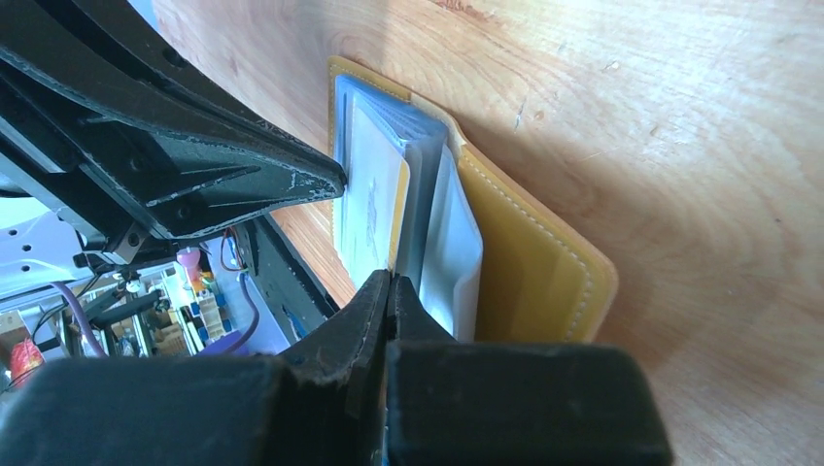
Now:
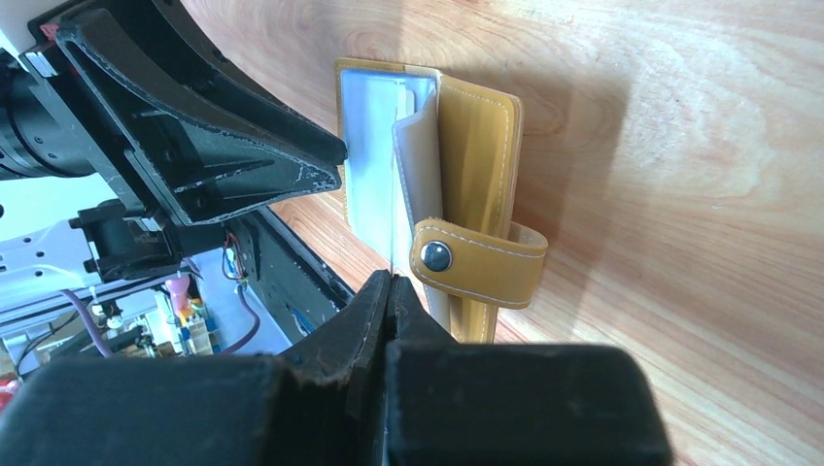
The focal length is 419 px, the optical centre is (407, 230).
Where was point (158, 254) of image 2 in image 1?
[153, 248]
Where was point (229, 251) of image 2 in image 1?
[230, 240]
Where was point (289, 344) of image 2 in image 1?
[287, 344]
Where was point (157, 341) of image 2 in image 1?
[175, 305]
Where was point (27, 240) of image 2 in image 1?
[13, 232]
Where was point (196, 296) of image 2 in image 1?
[207, 270]
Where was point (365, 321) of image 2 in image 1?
on the gripper
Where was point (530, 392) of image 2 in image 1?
on the gripper
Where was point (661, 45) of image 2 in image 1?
[761, 132]
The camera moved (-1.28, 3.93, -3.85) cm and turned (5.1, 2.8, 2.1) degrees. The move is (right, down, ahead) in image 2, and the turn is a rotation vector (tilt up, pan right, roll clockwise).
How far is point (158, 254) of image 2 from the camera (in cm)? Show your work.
In image 1: (153, 248)
Lens distortion: small
Corrected for the turn = (153, 248) rotated by (-5.1, -2.8, -2.1) degrees = (123, 297)
Parallax in y = 297 - 254 = 43 px
Pixels from centre = 297 - 230 = 67 px
Depth = (focal length * move down - pixels from centre * move ahead) / parallax = (419 * 3.93 - 67 * (-3.85)) / 43 = (1646.67 - (-257.95)) / 43 = 1904.62 / 43 = 44.3 cm
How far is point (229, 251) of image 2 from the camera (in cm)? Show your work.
In image 1: (230, 240)
Lens distortion: small
Corrected for the turn = (230, 240) rotated by (-5.1, -2.8, -2.1) degrees = (205, 285)
Parallax in y = 285 - 251 = 34 px
Pixels from centre = 285 - 230 = 55 px
Depth = (focal length * move down - pixels from centre * move ahead) / parallax = (419 * 3.93 - 55 * (-3.85)) / 34 = (1646.67 - (-211.75)) / 34 = 1858.42 / 34 = 54.7 cm
